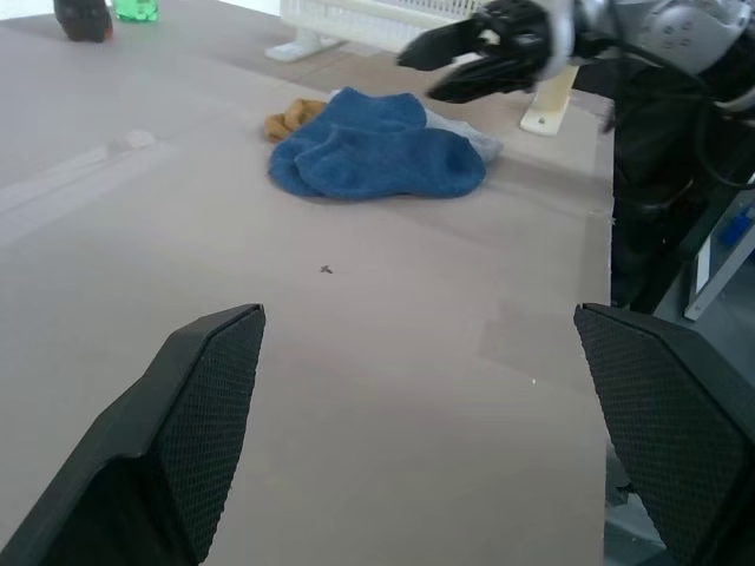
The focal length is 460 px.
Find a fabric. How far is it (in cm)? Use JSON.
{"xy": [368, 147], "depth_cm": 38.8}
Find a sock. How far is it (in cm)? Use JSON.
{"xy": [428, 162], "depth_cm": 38.4}
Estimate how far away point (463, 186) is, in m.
0.376
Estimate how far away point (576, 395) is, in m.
0.233
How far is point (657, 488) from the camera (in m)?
0.073
